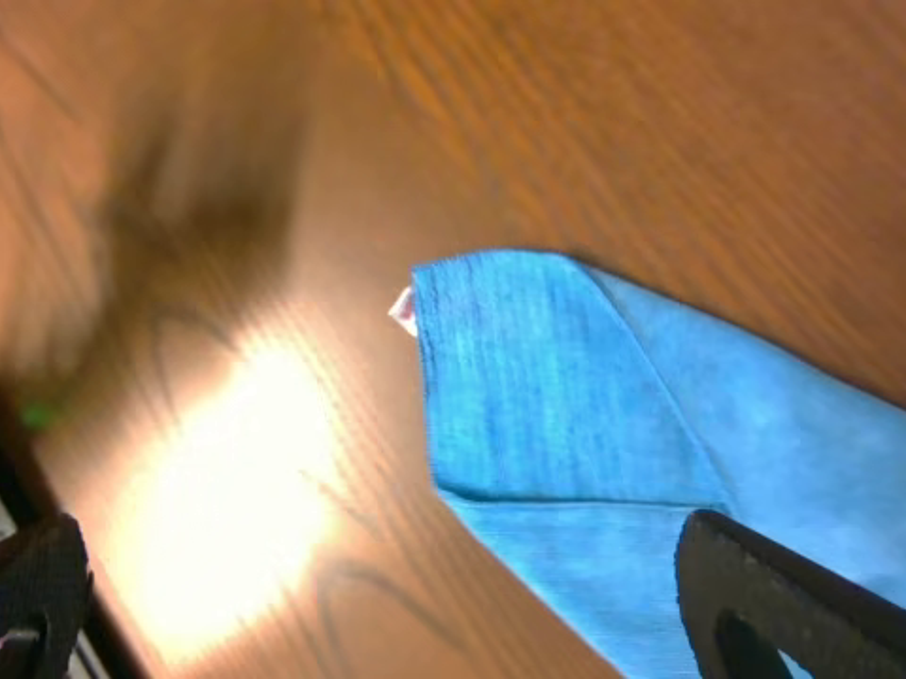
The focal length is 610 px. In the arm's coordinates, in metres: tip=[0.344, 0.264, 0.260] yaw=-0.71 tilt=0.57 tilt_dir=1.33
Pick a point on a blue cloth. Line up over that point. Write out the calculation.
Blue cloth: pixel (623, 414)
Going straight down, the gripper lands at: (505, 432)
Gap right in the image: about 0.063 m
Gap up in the image: about 0.012 m
Image right, in the arm's axes = (cos(yaw), sin(yaw)) = (cos(-0.71), sin(-0.71)) = (0.758, -0.652)
Image up, in the arm's axes = (-sin(yaw), cos(yaw)) = (0.652, 0.758)
Move = gap right * image right + gap up * image up = 0.063 * (0.758, -0.652) + 0.012 * (0.652, 0.758) = (0.056, -0.032) m
Target = tip + move = (0.344, 0.264) + (0.056, -0.032) = (0.400, 0.232) m
Length of the move = sqrt(0.056^2 + (-0.032)^2) = 0.064 m
Lined up to begin with (within 0.02 m)? 0.064 >= 0.02, so no
